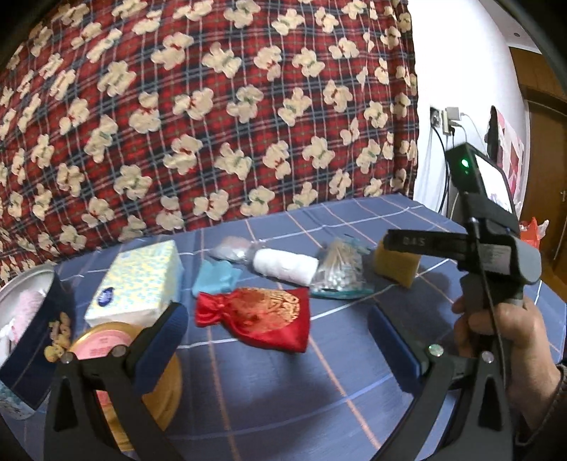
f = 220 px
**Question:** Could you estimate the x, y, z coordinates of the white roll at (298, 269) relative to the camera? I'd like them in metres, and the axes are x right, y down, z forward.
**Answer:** (0.024, 0.031, 0.245)

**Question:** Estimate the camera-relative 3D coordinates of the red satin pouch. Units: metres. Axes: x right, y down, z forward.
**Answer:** (-0.009, 0.066, 0.178)

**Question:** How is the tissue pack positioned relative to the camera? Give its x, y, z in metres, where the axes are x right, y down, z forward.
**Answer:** (-0.135, 0.041, 0.181)

